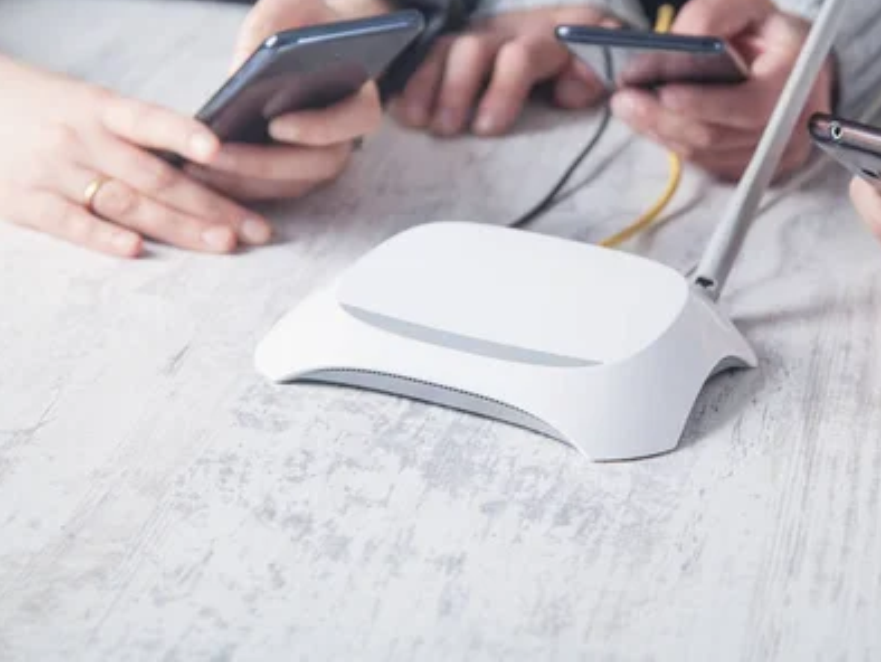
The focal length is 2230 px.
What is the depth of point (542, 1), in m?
1.117
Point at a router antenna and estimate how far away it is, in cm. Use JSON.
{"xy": [783, 119], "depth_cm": 92.0}
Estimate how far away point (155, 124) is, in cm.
92.5
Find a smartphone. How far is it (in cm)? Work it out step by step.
Pixel: (307, 72)
Edges: (202, 121), (423, 19)
Apparent size = sqrt((423 - 202)**2 + (121 - 19)**2) = 243 px
Physical size ~ 9.8 cm
Depth = focal length * physical size / apparent size = 2230 * 9.8 / 243 = 89.9 cm
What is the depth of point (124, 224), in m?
0.935
